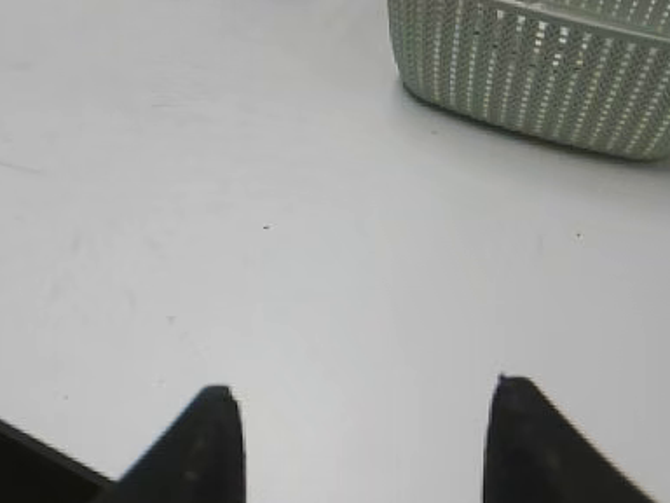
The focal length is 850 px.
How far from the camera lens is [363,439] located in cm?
37.2

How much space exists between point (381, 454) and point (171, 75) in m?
0.276

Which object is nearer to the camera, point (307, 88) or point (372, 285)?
point (372, 285)

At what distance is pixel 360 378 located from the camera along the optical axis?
0.391 meters

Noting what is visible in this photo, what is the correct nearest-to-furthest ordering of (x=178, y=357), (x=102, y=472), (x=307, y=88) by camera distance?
(x=102, y=472)
(x=178, y=357)
(x=307, y=88)

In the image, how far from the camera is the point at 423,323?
41.1cm

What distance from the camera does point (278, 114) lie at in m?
0.505

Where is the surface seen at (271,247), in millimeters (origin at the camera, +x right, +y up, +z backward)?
(-32, 2, -440)

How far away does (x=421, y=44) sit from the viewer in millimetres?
472

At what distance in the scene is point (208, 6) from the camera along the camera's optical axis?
570 mm

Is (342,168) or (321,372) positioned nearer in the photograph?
(321,372)

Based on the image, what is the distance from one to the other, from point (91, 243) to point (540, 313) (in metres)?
0.227

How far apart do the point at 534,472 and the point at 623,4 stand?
51.9cm

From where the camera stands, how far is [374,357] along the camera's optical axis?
39.8cm

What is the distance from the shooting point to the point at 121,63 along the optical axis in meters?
0.531

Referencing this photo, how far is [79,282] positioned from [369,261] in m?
0.142

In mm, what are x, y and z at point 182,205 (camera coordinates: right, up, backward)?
(-80, 24, -458)
